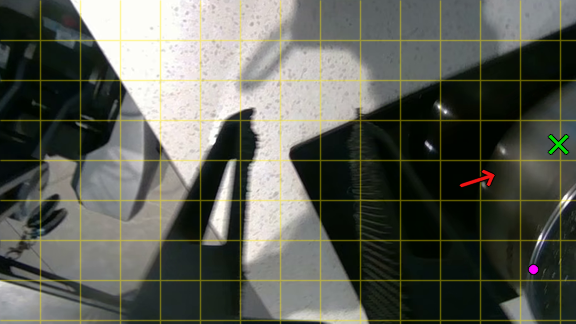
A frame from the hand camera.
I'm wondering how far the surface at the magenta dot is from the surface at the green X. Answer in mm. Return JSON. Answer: {"value_mm": 99}
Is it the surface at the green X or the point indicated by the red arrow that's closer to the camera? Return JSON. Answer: {"value": "surface at the green X"}
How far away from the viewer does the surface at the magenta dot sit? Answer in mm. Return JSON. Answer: {"value_mm": 331}
